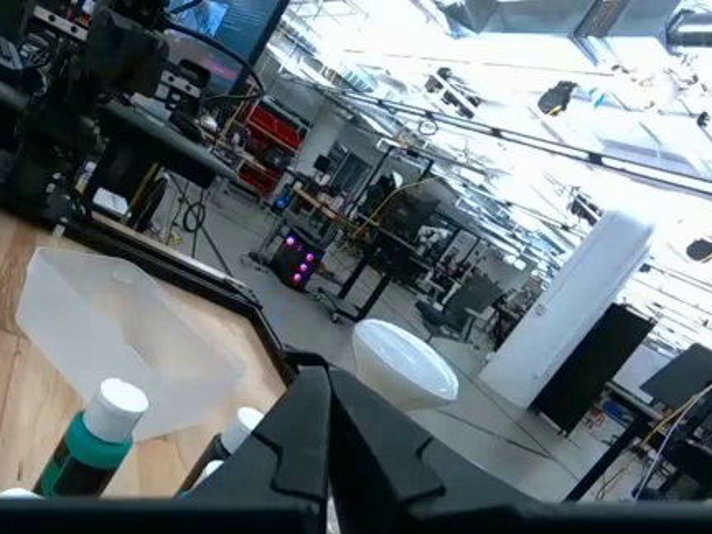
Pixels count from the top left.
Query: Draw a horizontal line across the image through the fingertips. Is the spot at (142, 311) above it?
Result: yes
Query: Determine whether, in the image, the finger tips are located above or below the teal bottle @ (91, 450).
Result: above
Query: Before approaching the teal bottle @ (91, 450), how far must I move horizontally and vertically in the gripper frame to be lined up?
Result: left: 10.4 cm, down: 10.8 cm
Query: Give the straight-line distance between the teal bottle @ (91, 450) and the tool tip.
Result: roughly 19.5 cm
